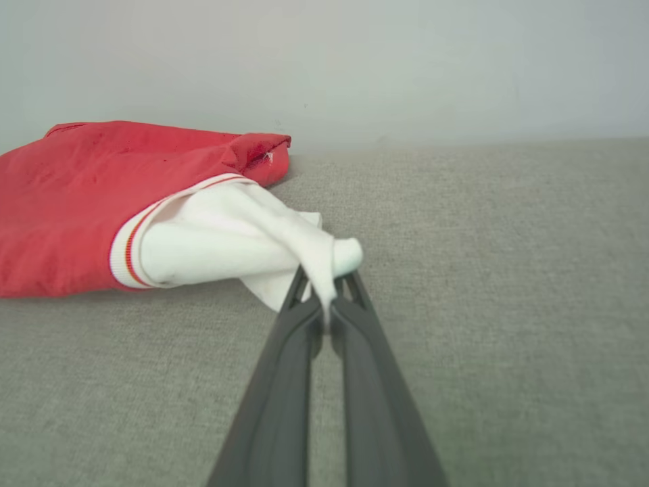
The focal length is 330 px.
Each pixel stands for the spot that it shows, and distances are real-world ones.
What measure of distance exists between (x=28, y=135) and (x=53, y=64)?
138 mm

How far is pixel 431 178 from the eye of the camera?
23.9 cm

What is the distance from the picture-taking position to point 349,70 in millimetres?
356

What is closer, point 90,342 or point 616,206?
point 90,342

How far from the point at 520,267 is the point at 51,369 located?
0.251m

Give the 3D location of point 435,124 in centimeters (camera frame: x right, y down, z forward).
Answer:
(13.4, -14.3, 39.5)

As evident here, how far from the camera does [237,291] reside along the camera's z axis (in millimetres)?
183

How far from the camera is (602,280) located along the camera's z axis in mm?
165

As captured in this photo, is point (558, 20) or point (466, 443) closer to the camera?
point (466, 443)

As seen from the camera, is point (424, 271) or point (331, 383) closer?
point (331, 383)

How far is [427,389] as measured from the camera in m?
0.139

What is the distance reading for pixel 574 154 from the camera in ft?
0.795

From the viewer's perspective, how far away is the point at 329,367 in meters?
0.146

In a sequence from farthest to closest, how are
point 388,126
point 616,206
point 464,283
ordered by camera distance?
point 388,126 > point 616,206 > point 464,283

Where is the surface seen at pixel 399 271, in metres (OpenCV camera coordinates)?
(0.041, 0.015, 0.181)

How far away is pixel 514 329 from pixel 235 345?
0.436 ft

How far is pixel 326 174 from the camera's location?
0.839ft

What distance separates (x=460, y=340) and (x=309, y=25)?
0.326 metres

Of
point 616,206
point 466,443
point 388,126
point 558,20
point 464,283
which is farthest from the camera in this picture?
point 388,126

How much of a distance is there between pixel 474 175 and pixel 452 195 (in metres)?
0.030

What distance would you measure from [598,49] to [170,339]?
457 mm

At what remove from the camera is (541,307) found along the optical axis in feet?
0.520

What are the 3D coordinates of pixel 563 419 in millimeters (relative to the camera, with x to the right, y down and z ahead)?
(94, 69, 126)
